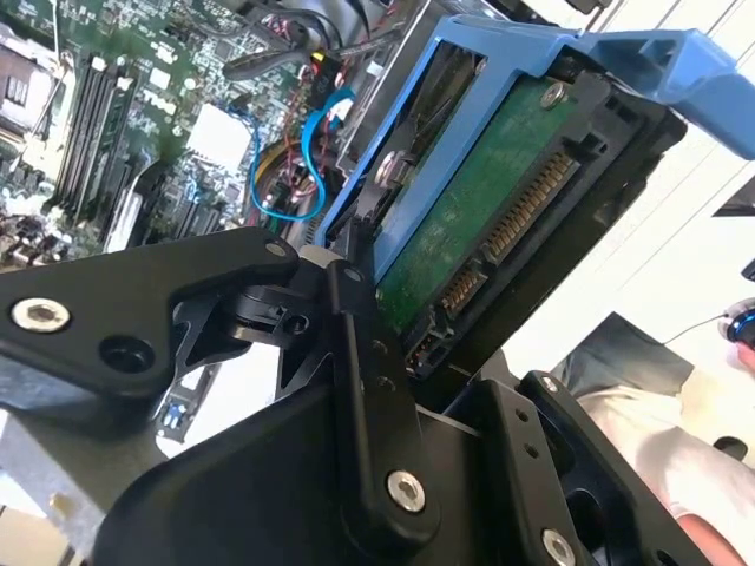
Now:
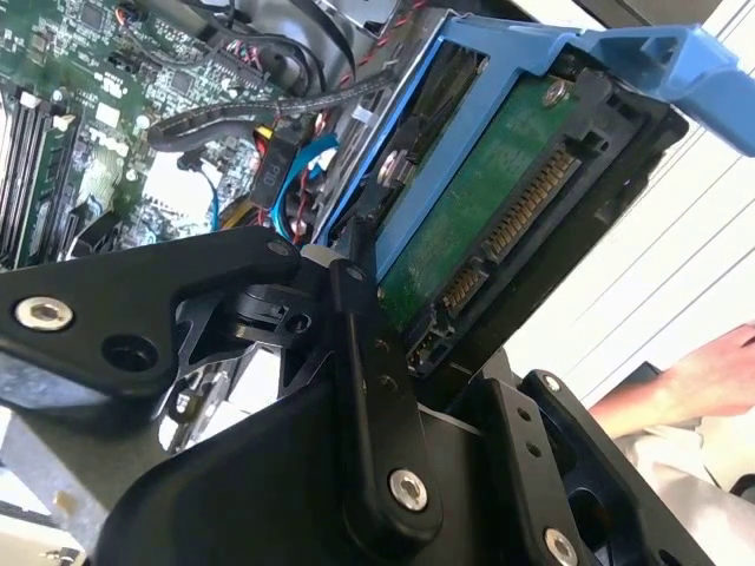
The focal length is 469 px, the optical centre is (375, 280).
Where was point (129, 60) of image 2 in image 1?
[181, 31]
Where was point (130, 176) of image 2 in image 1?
[176, 132]
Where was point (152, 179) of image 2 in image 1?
[195, 134]
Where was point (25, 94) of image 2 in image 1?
[96, 59]
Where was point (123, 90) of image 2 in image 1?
[174, 57]
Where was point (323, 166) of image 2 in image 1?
[342, 117]
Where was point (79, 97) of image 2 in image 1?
[137, 63]
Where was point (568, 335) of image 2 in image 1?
hidden
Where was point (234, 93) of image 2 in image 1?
hidden
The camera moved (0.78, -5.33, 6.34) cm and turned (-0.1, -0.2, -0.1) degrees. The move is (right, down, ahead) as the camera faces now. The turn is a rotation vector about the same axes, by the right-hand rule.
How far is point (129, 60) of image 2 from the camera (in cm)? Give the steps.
Same point in image 1: (181, 31)
Lens distortion: small
Without the rotation = (181, 31) rotated by (0.1, 0.2, 0.1) degrees = (183, 30)
Parallax in x = 183 − 129 = 54 px
Pixels from centre = 183 − 375 = -192 px
Depth = (focal length × move right − pixels from centre × move ahead) ÷ parallax = (469 × 0.78 − (-192) × 6.34) ÷ 54 = (365.82 − (-1217.28)) ÷ 54 = 1583.1 ÷ 54 = 29.3 cm
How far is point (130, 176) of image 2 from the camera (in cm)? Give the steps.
Same point in image 1: (176, 132)
Lens distortion: small
Without the rotation = (176, 132) rotated by (0.1, 0.2, 0.1) degrees = (178, 131)
Parallax in x = 178 − 130 = 48 px
Pixels from centre = 178 − 375 = -197 px
Depth = (focal length × move right − pixels from centre × move ahead) ÷ parallax = (469 × 0.78 − (-197) × 6.34) ÷ 48 = (365.82 − (-1248.98)) ÷ 48 = 1614.8 ÷ 48 = 33.6 cm
